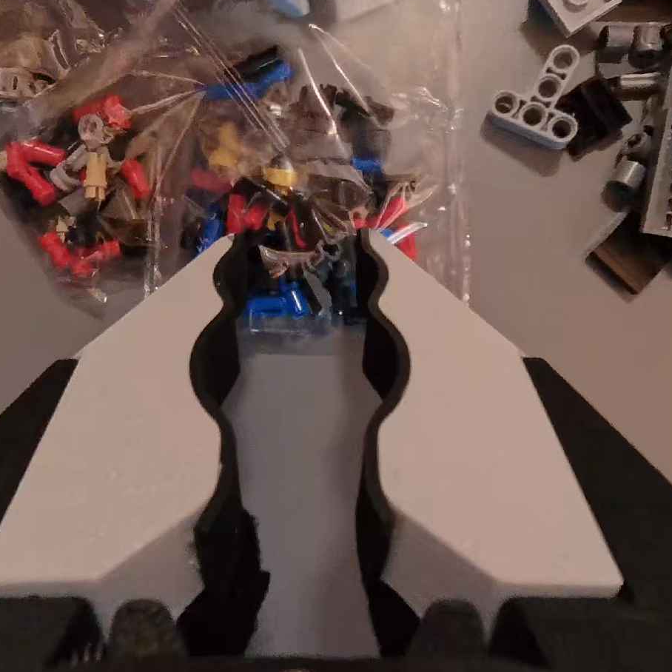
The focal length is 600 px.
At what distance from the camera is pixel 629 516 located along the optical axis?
0.074m

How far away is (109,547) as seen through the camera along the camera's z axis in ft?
0.217

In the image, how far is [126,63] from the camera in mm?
159

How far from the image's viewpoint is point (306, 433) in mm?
164
